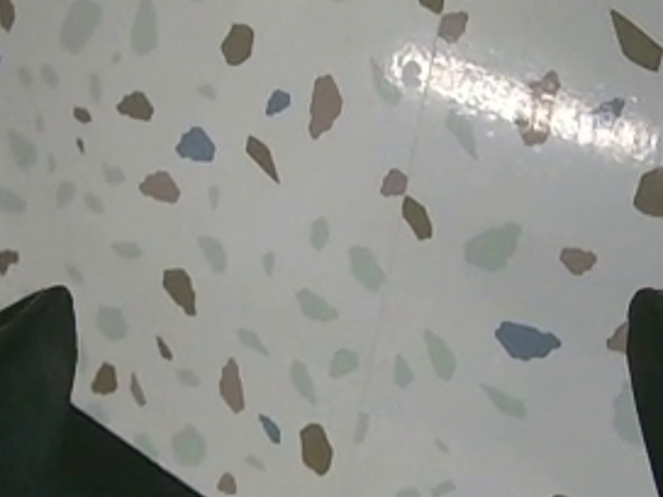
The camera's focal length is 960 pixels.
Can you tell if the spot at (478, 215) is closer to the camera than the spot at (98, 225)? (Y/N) Y.
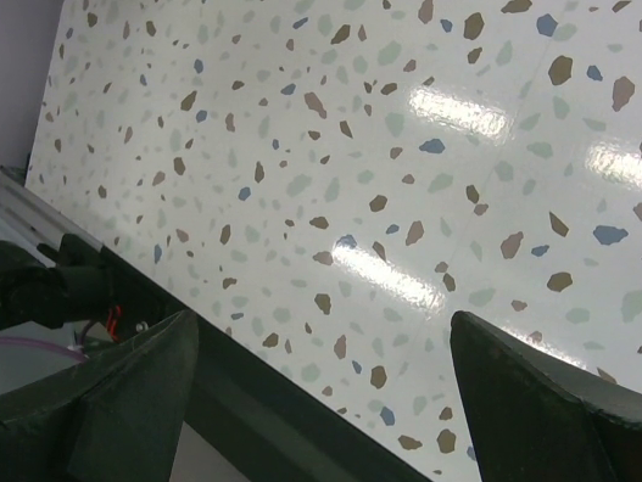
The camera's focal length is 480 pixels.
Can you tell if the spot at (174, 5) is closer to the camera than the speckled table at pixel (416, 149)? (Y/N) N.
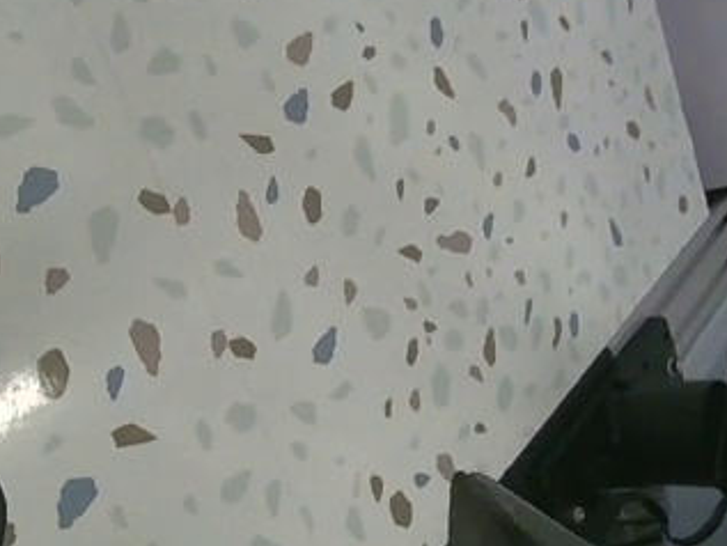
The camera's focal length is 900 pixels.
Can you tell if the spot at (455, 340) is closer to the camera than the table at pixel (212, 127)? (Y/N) N.
